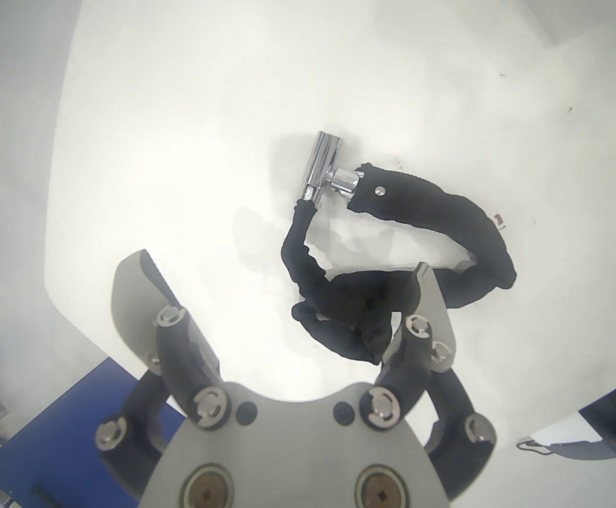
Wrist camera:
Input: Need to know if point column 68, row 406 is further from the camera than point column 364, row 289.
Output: yes
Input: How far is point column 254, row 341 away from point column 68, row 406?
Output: approx. 82 cm
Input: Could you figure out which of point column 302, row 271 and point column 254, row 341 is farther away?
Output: point column 254, row 341
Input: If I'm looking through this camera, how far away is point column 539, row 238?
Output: approx. 15 cm
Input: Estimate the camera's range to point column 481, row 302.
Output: approx. 18 cm
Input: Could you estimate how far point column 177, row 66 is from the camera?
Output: approx. 17 cm
